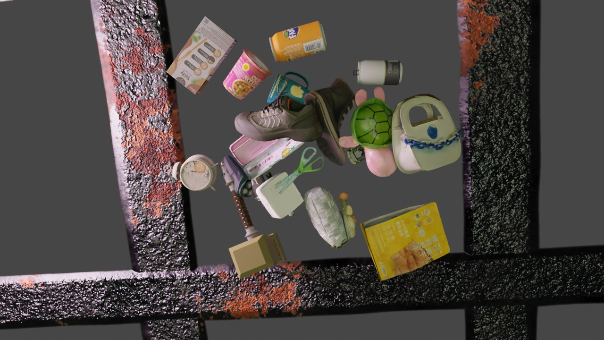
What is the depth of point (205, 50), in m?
1.183
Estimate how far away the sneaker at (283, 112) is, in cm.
110.6
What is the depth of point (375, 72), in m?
1.128
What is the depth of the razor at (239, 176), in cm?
118.1
